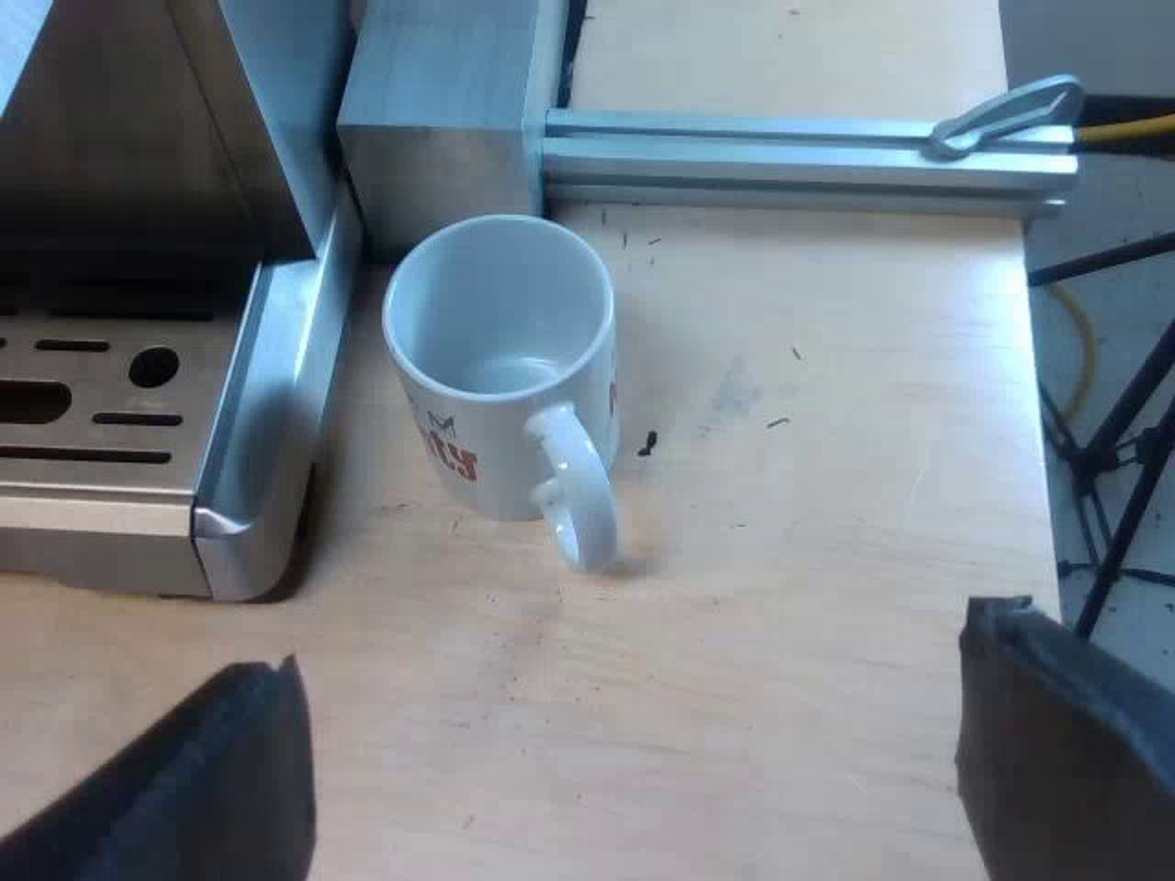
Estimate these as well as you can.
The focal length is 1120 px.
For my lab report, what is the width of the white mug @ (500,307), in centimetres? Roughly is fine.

7

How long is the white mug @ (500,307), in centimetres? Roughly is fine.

12

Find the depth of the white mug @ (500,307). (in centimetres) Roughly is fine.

45

